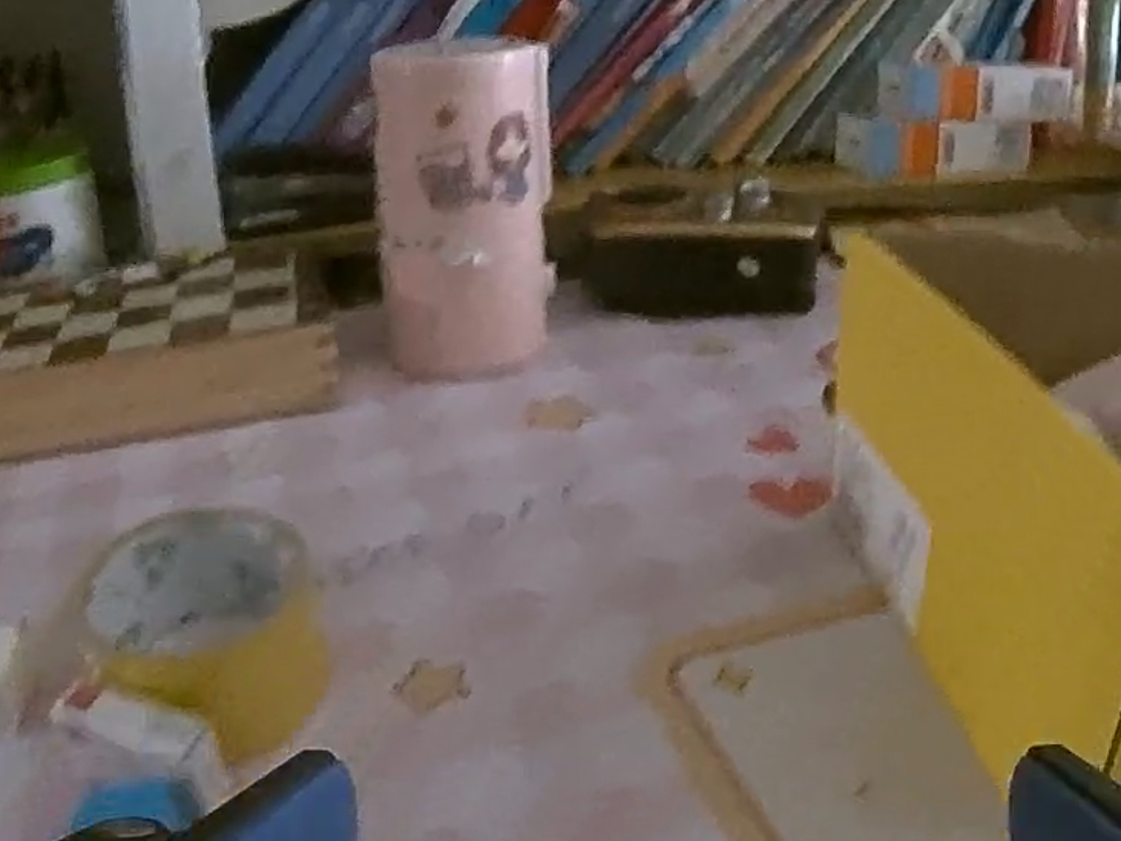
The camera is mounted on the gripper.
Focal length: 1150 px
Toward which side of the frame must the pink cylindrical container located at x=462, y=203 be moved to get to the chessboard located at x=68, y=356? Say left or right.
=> left
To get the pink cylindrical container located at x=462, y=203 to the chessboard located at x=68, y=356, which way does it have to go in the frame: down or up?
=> down
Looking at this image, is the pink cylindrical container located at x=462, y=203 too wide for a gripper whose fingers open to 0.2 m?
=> no
